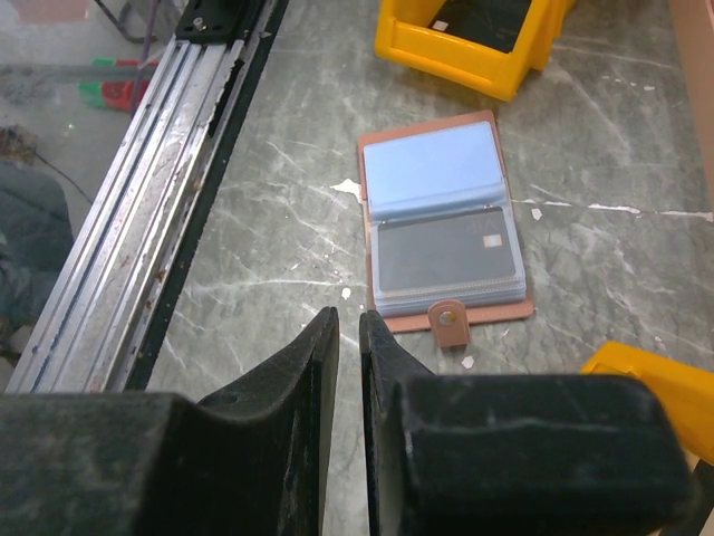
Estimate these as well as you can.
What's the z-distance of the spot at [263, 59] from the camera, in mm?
Looks like 422 millimetres.

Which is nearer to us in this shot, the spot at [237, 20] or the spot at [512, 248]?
The spot at [512, 248], by the look of it.

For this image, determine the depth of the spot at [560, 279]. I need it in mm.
The spot at [560, 279] sits about 280 millimetres away.

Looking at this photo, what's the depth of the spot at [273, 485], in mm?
59 millimetres, roughly.

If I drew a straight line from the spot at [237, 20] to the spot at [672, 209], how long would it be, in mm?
About 415 millimetres, straight-line.

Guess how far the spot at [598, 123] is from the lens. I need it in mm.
Maybe 314 millimetres.

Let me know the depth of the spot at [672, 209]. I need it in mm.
280 millimetres, roughly.

